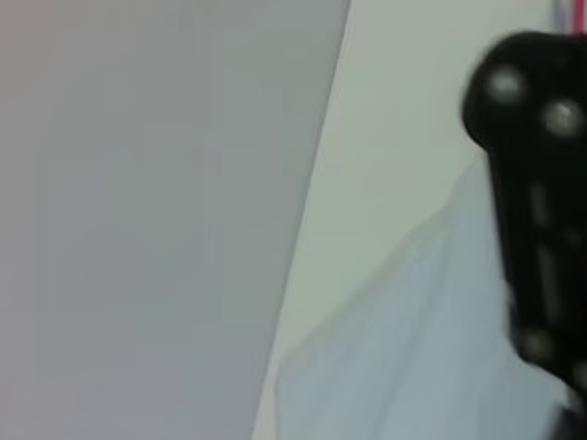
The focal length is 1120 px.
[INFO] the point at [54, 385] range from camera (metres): 0.434
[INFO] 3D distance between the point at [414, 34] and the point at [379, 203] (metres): 0.101
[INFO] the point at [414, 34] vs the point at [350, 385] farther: point at [414, 34]
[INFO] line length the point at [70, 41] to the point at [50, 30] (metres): 0.010
